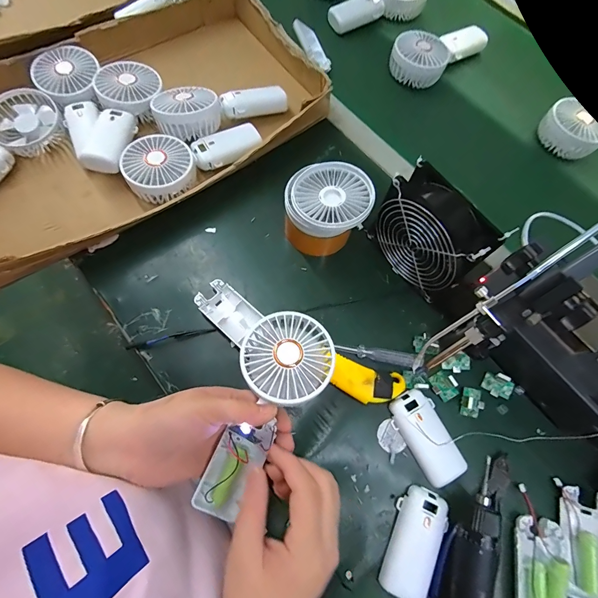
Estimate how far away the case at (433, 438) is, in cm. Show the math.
Edge pixels: (401, 393), (452, 481)
Real size ≈ 10.7 cm
Apparent size = √((452 - 401)² + (481 - 393)²) = 102 px
Focal length ≈ 330 px
Depth = focal length · real size / apparent size = 330 · 10.7 / 102 = 34.6 cm
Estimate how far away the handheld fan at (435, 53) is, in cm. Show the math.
Edge pixels: (390, 55), (485, 48)
Real size ≈ 15.4 cm
Apparent size = √((485 - 390)² + (55 - 48)²) = 95 px
Depth = focal length · real size / apparent size = 330 · 15.4 / 95 = 53.5 cm
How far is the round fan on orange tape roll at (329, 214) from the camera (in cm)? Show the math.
Edge pixels: (329, 161), (329, 255)
Real size ≈ 11.2 cm
Apparent size = 255 - 161 = 94 px
Depth = focal length · real size / apparent size = 330 · 11.2 / 94 = 39.3 cm
